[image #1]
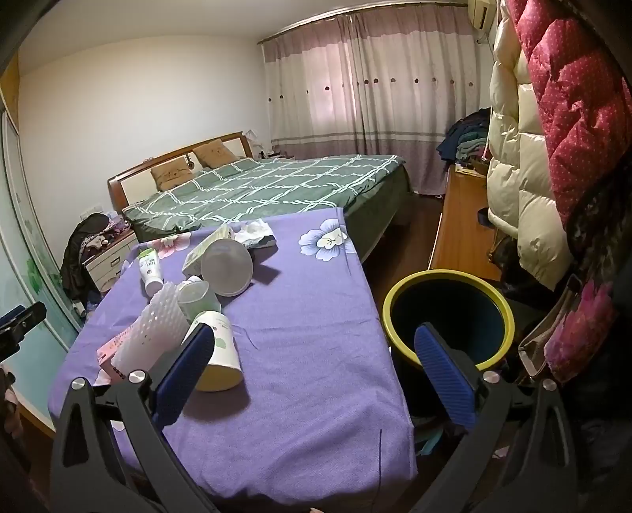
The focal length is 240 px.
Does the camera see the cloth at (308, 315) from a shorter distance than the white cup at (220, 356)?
Nope
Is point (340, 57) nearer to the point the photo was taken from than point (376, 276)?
Nope
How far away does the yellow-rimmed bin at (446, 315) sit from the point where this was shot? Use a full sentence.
From the viewpoint of this photo, the yellow-rimmed bin at (446, 315) is 44.0 cm away.
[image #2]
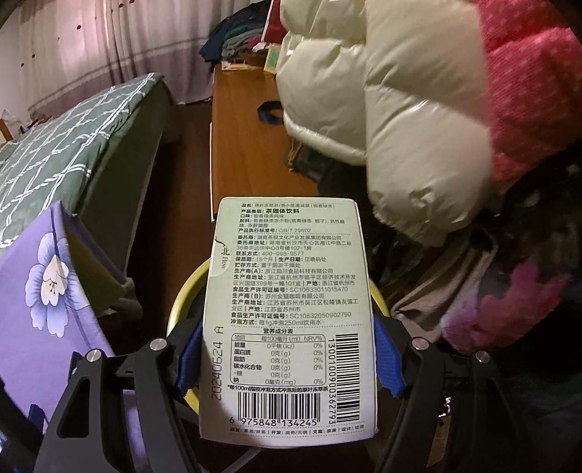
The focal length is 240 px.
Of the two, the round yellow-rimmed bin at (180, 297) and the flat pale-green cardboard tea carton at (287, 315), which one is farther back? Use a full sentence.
As for the round yellow-rimmed bin at (180, 297) and the flat pale-green cardboard tea carton at (287, 315), the farther away is the round yellow-rimmed bin.
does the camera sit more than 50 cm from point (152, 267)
Yep
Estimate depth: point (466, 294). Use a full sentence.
As far as I can tell, point (466, 294) is 18.1 cm from the camera.
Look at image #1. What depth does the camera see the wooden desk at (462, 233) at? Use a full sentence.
The wooden desk at (462, 233) lies at roughly 76.7 cm from the camera.
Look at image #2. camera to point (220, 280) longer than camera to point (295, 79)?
Nope
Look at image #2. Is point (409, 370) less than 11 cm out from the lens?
Yep
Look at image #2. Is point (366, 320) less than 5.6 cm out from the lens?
Nope
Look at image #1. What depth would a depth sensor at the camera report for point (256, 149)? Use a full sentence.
Looking through the camera, point (256, 149) is about 317.6 cm away.
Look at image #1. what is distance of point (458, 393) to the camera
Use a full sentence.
The distance between the lens and point (458, 393) is 6.5 cm.
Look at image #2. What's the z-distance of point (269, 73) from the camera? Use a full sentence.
From the lens, point (269, 73) is about 114.7 cm away.
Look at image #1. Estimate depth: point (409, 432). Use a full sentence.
As far as I can tell, point (409, 432) is 16.1 cm from the camera.
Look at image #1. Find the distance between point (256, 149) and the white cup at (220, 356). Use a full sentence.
Taking depth into account, point (256, 149) and the white cup at (220, 356) are 346.0 cm apart.
